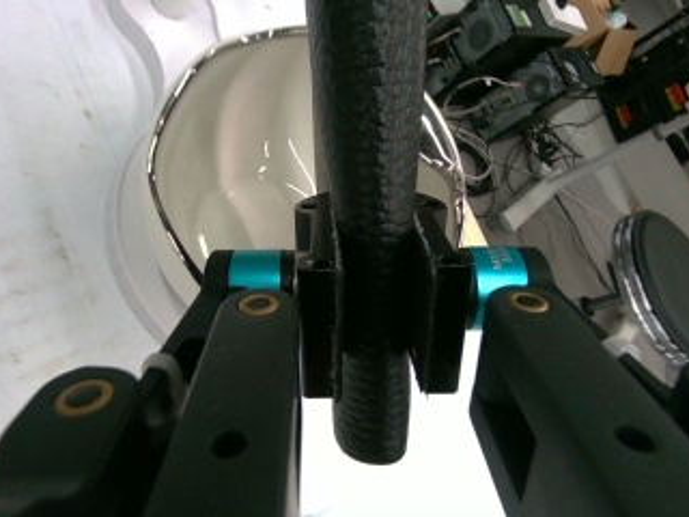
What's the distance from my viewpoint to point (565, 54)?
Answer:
Point (565, 54) sits about 148 centimeters away.
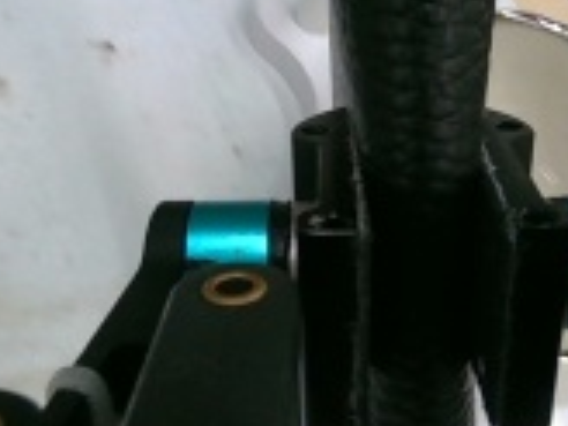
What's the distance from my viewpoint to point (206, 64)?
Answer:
Point (206, 64) sits about 35 centimeters away.
